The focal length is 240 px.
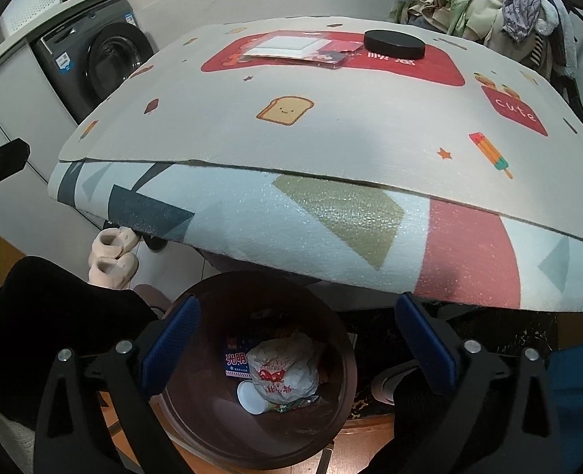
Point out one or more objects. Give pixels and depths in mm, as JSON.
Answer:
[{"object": "trash bin", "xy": [338, 418], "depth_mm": 207}]

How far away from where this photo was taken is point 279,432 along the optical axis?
326 millimetres

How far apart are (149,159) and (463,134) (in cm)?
28.8

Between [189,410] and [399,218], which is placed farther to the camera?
[189,410]

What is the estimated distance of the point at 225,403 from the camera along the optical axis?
36.5 centimetres

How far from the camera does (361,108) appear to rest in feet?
0.609

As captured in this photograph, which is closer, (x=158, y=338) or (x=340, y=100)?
(x=158, y=338)

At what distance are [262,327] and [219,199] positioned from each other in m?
0.304

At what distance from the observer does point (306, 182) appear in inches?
6.15

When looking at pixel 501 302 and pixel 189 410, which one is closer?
pixel 501 302

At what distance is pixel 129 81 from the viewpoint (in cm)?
34.8

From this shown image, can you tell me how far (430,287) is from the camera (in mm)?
124

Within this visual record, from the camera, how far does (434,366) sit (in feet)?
0.225

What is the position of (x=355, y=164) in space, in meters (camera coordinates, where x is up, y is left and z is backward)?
(0.049, -0.043, -0.156)

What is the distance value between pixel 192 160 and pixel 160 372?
164 mm

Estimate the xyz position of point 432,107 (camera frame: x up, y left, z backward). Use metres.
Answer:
(0.121, -0.133, -0.179)

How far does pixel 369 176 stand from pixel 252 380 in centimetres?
39.7

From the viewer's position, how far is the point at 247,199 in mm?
160
